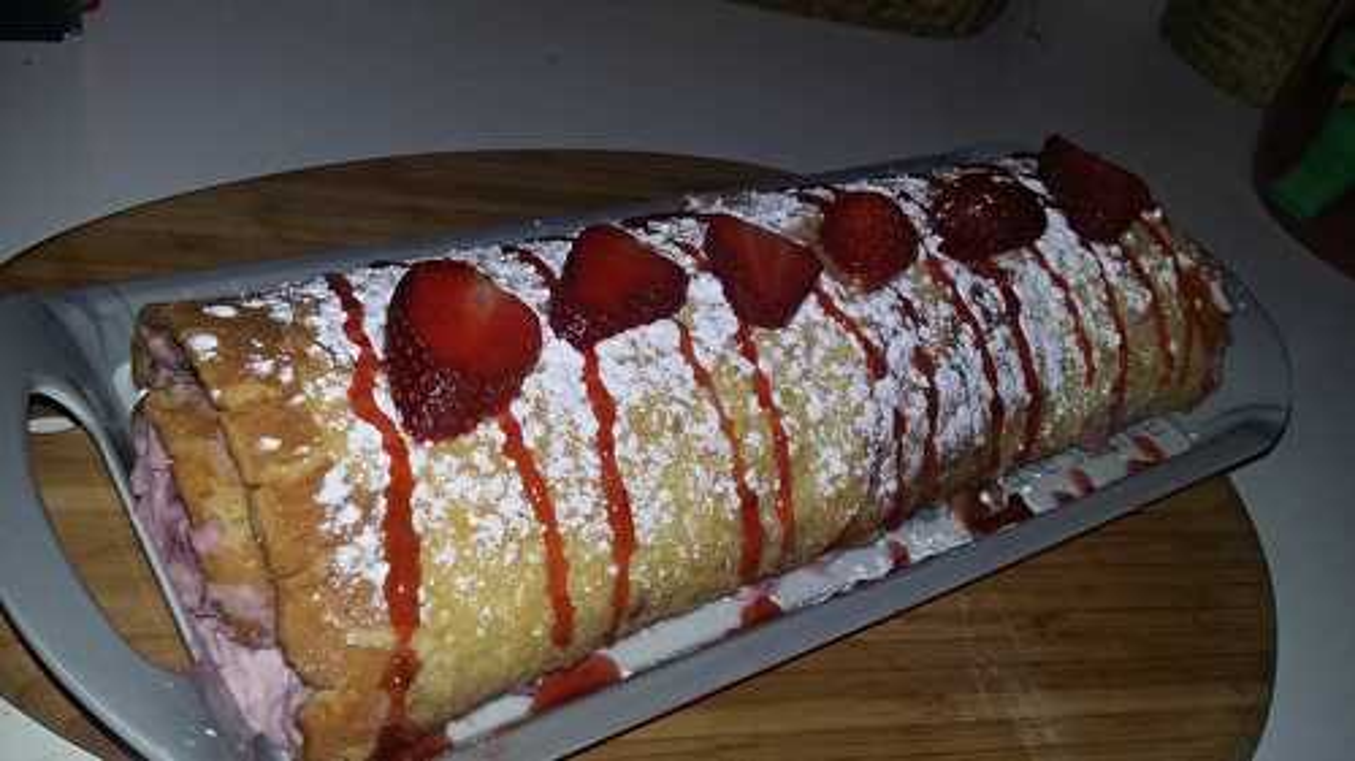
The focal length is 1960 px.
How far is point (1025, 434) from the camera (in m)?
0.50
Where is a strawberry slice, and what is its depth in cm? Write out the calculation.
Location: (456, 348)
Endpoints: (440, 440), (467, 264)
Size in pixels = √((467 − 440)² + (440 − 264)²) = 178 px
Actual size ≈ 3.6 cm
Distance = focal length × actual size ÷ size in pixels = 1960 × 3.6 ÷ 178 = 39.6 cm
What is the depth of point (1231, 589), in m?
0.50
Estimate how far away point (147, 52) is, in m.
0.58
